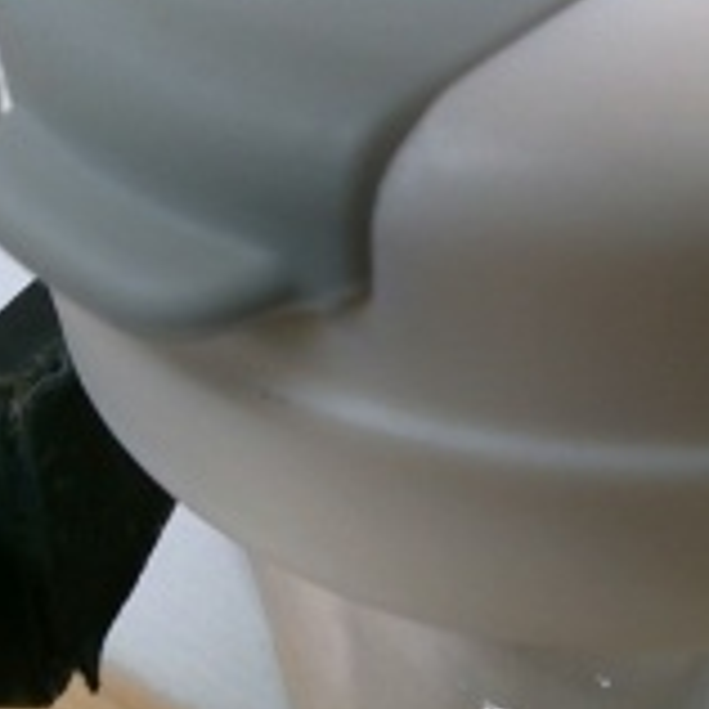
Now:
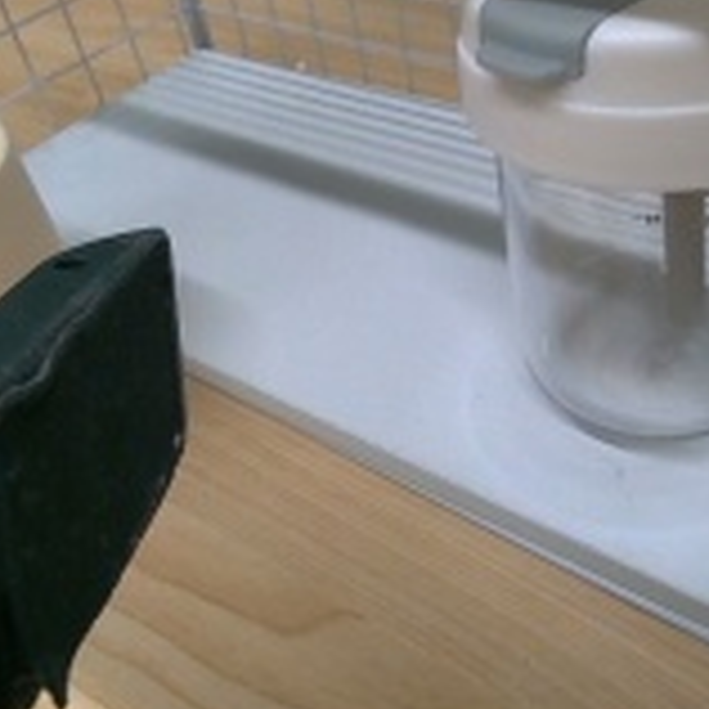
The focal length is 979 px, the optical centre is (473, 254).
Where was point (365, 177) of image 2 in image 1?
hidden
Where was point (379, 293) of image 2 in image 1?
hidden
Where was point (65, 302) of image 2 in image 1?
on the gripper
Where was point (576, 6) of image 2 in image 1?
out of view
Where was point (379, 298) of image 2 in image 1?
hidden
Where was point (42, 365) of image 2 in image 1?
on the gripper
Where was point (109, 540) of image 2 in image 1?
on the gripper
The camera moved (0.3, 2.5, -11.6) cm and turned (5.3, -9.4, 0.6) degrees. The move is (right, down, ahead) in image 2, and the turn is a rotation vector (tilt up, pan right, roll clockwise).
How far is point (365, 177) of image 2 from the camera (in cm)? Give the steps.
Same point in image 1: hidden, so can't triangulate
Depth ≈ 35.4 cm
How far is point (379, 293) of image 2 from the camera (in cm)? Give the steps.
Same point in image 1: hidden, so can't triangulate
Depth ≈ 30.1 cm
